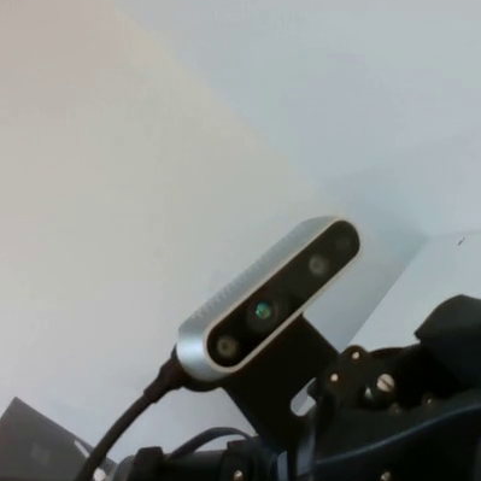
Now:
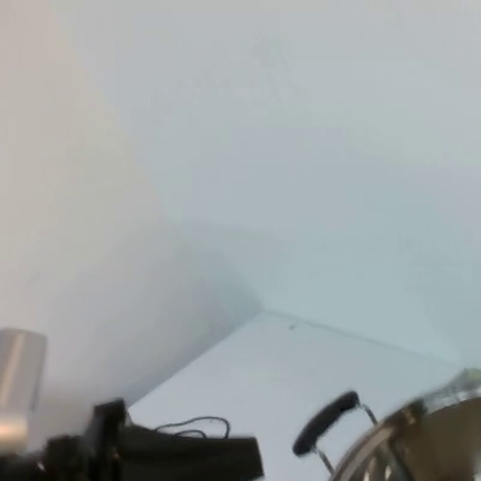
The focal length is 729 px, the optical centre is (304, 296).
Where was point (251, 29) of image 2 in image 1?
out of view
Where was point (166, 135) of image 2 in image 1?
[272, 107]
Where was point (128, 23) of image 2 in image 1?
[205, 14]
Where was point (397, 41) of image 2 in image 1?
out of view
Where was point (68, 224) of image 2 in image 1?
[214, 222]
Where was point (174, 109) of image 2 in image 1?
[270, 78]
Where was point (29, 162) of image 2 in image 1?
[164, 177]
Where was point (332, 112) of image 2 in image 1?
[413, 9]
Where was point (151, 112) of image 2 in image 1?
[251, 91]
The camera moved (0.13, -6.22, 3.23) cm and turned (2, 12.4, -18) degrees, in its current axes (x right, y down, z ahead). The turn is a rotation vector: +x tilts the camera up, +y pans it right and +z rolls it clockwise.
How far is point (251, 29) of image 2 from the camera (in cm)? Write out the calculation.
In image 1: out of view, so can't triangulate
Estimated depth ≈ 84.4 cm
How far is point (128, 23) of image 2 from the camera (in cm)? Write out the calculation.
In image 1: (205, 14)
Lens distortion: small
Corrected for the turn = (205, 14) rotated by (-2, -12.4, 18) degrees = (135, -10)
Parallax in y = -10 − 23 = -33 px
Pixels from centre = -10 − 296 = -306 px
Depth = (focal length × move down − pixels from centre × move ahead) / parallax = (729 × (-6.22) − (-306) × 3.23) / (-33) = (-4534.38 − (-988.38)) / (-33) = -3546 / (-33) = 107.5 cm
